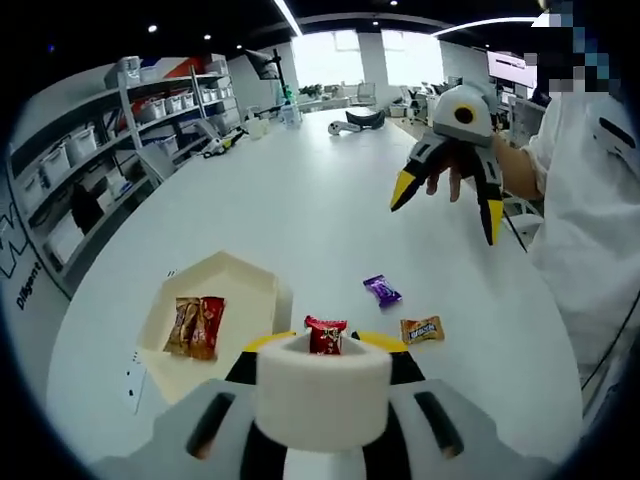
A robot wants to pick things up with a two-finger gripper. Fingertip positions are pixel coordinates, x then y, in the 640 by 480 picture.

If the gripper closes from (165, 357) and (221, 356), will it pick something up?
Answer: No

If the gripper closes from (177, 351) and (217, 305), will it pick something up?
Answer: No

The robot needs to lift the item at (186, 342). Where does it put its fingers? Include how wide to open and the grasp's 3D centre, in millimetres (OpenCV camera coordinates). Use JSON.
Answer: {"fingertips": [[173, 321], [225, 320]], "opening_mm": 88, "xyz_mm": [-159, 102, 214]}

